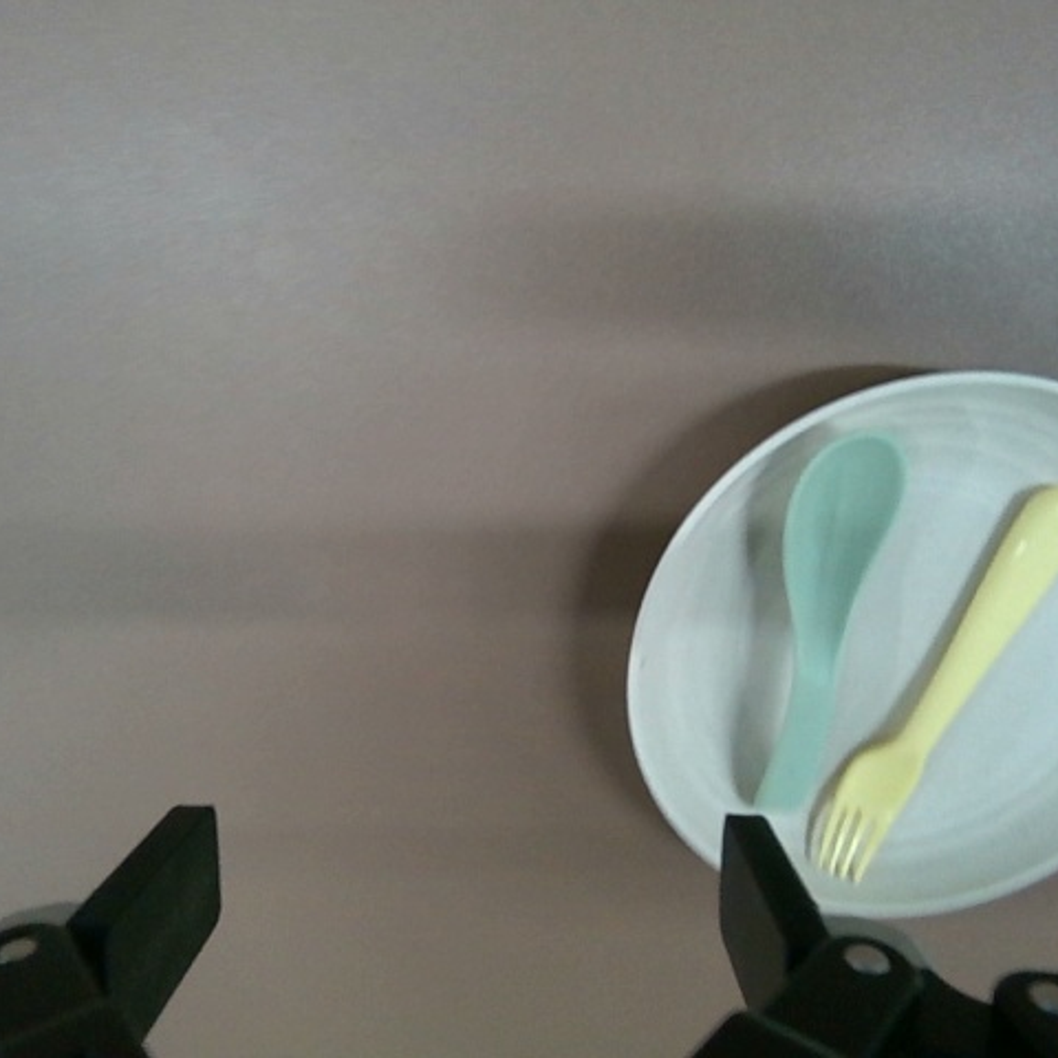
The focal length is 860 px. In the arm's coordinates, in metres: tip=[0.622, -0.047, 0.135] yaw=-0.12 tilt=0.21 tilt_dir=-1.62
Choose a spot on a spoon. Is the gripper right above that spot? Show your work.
Spoon: pixel (849, 490)
Spot straight below the gripper: (488, 600)
Error right in the picture ~ 0.116 m
Error up in the picture ~ 0.041 m
Picture right, in the arm's axes = (cos(yaw), sin(yaw)) = (cos(-0.12), sin(-0.12)) = (0.993, -0.120)
Picture up, in the arm's axes = (-sin(yaw), cos(yaw)) = (0.120, 0.993)
Move = error right * picture right + error up * picture up = 0.116 * (0.993, -0.120) + 0.041 * (0.120, 0.993) = (0.120, 0.027) m
New position = tip + move = (0.622, -0.047) + (0.120, 0.027) = (0.742, -0.020) m
Length of the move = sqrt(0.120**2 + 0.027**2) = 0.123 m
Lined up (within 0.02 m)? 0.123 >= 0.02, so no
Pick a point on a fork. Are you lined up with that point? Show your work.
Fork: pixel (1050, 527)
Spot straight below the gripper: (488, 600)
Error right in the picture ~ 0.190 m
Error up in the picture ~ 0.024 m
Picture right, in the arm's axes = (cos(yaw), sin(yaw)) = (cos(-0.12), sin(-0.12)) = (0.993, -0.120)
Picture up, in the arm's axes = (-sin(yaw), cos(yaw)) = (0.120, 0.993)
Move = error right * picture right + error up * picture up = 0.190 * (0.993, -0.120) + 0.024 * (0.120, 0.993) = (0.192, 0.001) m
New position = tip + move = (0.622, -0.047) + (0.192, 0.001) = (0.814, -0.046) m
Length of the move = sqrt(0.192**2 + 0.001**2) = 0.192 m
Lined up (within 0.02 m)? 0.192 >= 0.02, so no
